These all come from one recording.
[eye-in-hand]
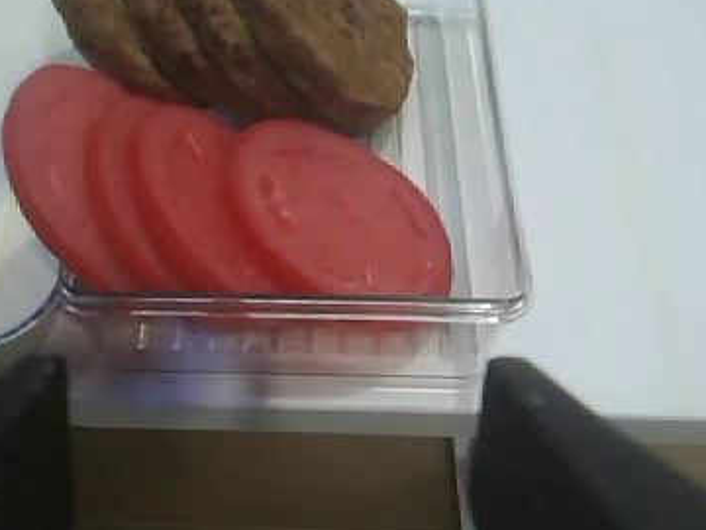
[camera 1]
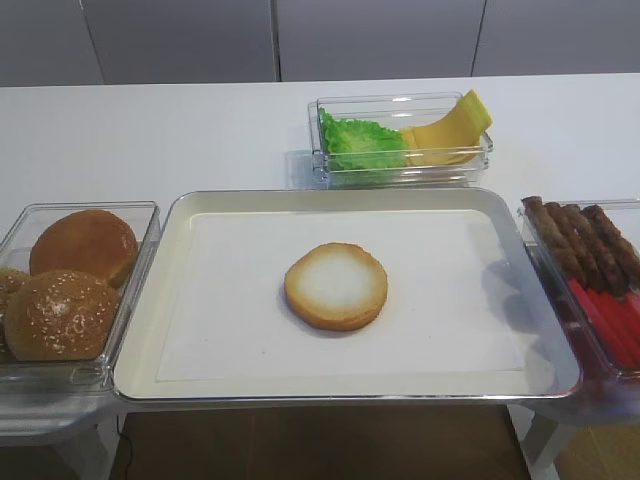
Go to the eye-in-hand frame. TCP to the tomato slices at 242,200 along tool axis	6.6 inches
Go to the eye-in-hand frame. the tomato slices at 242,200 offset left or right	left: 0.3 inches
